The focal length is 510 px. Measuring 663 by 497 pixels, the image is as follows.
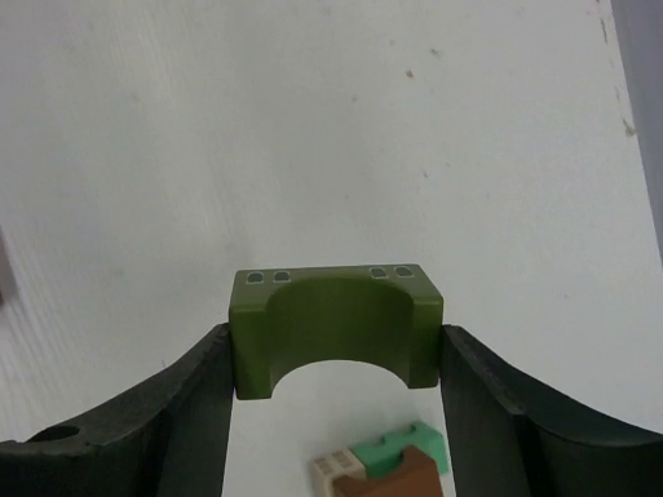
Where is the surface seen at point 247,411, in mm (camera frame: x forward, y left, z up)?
(322, 53, -104)

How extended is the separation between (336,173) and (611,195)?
246mm

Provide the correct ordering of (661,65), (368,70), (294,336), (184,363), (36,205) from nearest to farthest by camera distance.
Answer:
(184,363) → (294,336) → (36,205) → (368,70) → (661,65)

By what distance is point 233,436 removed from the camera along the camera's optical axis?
1.047 feet

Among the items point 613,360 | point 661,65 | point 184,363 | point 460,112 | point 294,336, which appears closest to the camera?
point 184,363

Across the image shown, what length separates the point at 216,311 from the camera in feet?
1.030

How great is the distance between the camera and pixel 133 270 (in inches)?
11.71

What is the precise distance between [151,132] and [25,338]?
13.4 cm

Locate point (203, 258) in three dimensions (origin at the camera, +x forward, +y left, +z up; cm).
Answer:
(31.1, 7.7, -0.6)

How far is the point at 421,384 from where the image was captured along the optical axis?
143 mm

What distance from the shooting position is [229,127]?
0.314 meters

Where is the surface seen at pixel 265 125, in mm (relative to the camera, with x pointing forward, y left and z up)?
(321, 41, 76)

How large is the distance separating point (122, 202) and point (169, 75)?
79 mm

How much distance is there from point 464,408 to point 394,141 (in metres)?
0.266

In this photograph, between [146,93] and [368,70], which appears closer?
[146,93]

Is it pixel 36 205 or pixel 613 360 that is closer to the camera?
pixel 36 205

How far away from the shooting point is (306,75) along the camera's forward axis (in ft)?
1.078

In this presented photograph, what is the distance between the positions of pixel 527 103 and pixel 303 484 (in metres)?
0.323

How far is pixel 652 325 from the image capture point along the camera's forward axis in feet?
1.439

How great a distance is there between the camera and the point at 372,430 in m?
0.352

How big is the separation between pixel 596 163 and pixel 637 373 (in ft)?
0.625

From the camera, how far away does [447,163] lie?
36.5 centimetres
